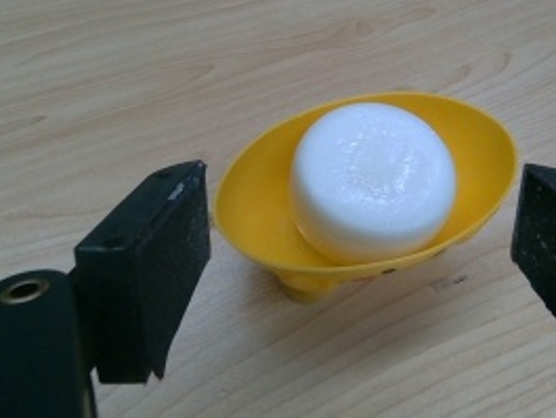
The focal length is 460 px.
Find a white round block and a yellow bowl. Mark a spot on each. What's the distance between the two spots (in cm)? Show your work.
White round block: pixel (372, 179), depth ≈ 16.9 cm
Yellow bowl: pixel (475, 160), depth ≈ 20.0 cm
Gap across the image ≈ 5.0 cm
Depth gap = 20.0 - 16.9 = 3.1 cm
Total distance = sqrt(gap across the image^2 + depth gap^2) = sqrt(5.0^2 + 3.1^2) = 5.9 cm
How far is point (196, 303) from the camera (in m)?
0.20
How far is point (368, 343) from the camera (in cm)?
19.9
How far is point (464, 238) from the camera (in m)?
0.17
